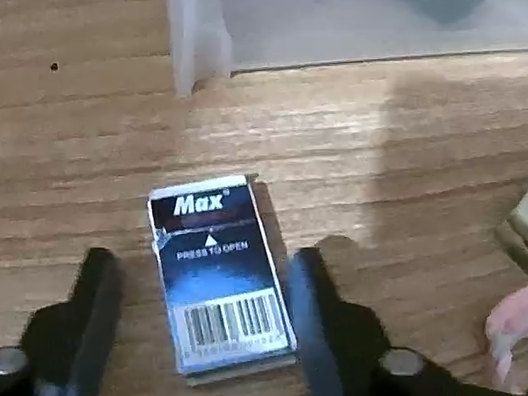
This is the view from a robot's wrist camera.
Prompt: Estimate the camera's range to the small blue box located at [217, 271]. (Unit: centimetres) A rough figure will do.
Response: Approximately 12 cm.

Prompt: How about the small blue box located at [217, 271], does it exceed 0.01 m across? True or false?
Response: true

